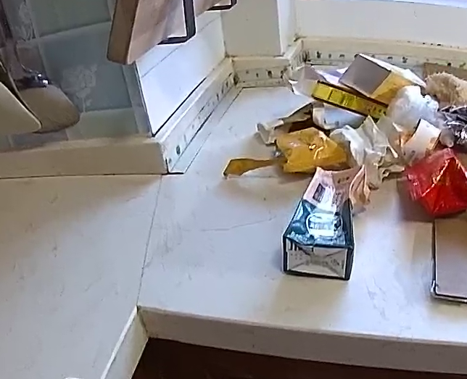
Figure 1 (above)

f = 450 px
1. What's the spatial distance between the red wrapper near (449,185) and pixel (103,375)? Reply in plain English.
Estimated: 31.9 centimetres.
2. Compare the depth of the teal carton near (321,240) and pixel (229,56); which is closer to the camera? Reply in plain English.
The teal carton near (321,240), by the look of it.
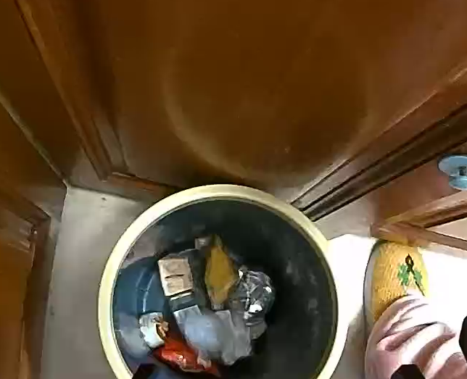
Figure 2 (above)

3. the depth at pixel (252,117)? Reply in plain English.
Approximately 29.4 centimetres.
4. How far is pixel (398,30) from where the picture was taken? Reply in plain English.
It's roughly 17.4 centimetres from the lens.
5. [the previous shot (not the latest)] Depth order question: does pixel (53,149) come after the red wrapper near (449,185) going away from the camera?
Yes.
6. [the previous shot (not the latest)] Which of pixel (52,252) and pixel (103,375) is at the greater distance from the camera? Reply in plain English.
Farther: pixel (52,252)
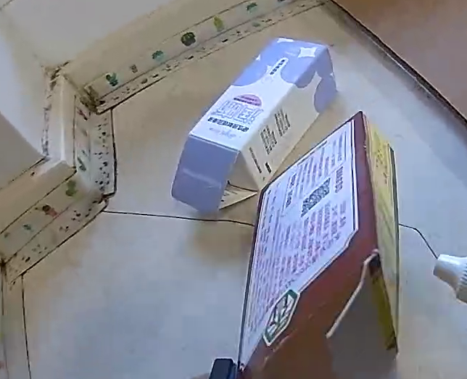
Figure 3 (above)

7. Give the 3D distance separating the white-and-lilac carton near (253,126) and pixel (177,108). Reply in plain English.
About 10.3 centimetres, straight-line.
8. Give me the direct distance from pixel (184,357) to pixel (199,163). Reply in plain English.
It's about 9.2 centimetres.
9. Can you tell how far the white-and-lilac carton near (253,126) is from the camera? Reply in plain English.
Roughly 21.2 centimetres.
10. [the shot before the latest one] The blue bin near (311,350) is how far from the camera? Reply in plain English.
Estimated at 44.7 centimetres.
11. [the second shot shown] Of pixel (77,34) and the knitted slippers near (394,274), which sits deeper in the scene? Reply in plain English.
The knitted slippers near (394,274), by depth.
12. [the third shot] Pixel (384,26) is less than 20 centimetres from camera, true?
No.
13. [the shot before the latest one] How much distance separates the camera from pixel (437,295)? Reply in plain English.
It's roughly 67.0 centimetres from the lens.
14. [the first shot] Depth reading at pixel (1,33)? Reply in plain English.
About 42.9 centimetres.
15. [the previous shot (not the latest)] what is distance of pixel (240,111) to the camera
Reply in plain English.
Roughly 29.1 centimetres from the viewpoint.
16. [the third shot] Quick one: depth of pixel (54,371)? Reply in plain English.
Estimated at 21.3 centimetres.
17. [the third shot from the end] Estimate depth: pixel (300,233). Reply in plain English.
32.5 centimetres from the camera.
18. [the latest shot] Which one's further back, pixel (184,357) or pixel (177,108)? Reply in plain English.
Pixel (177,108) is deeper.
